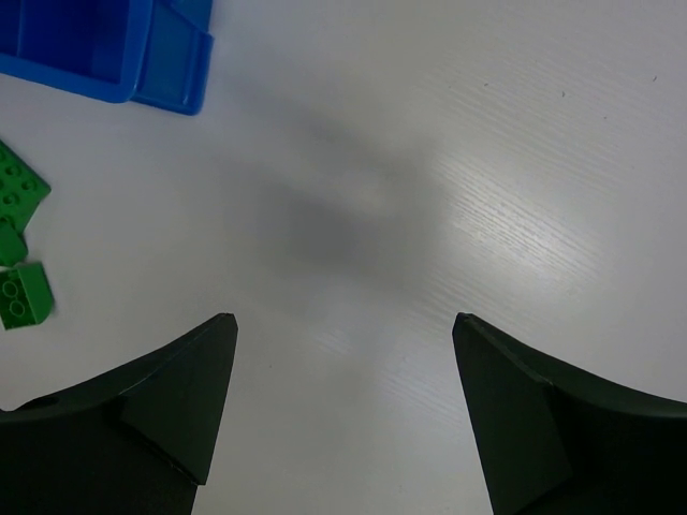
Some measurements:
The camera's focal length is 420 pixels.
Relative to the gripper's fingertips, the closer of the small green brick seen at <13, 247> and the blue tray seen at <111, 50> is the blue tray.
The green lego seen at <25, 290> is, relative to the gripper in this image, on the left.
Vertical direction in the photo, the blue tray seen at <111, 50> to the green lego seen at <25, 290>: down.
